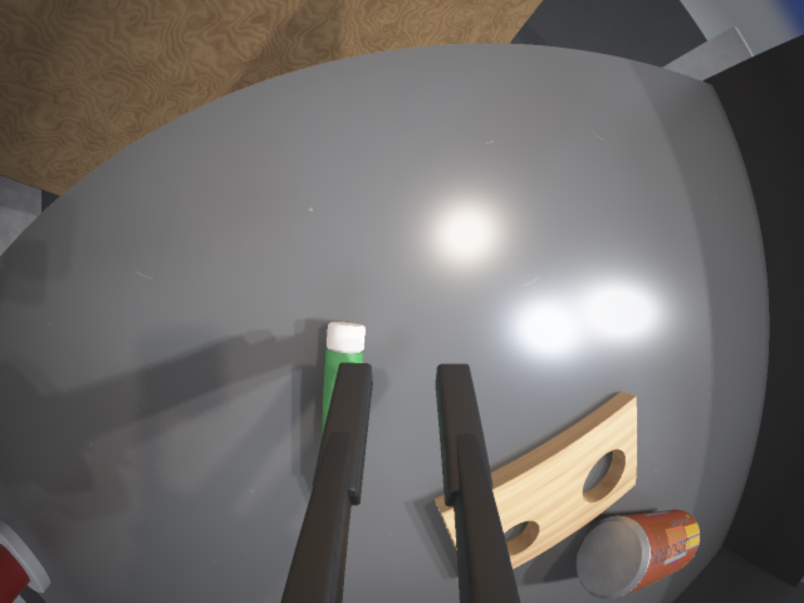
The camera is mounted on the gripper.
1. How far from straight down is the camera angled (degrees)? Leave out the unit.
11
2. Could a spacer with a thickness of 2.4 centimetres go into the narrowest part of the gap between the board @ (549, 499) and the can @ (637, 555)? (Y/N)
N
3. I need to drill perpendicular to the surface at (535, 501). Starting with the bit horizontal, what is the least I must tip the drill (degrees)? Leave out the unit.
90
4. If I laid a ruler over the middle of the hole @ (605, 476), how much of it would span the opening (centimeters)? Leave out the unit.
4.0
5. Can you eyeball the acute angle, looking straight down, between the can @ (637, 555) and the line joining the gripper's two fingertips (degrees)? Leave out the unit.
22
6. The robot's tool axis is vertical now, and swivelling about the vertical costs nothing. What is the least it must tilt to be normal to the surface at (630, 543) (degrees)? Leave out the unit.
90
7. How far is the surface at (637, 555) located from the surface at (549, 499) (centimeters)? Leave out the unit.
9.1
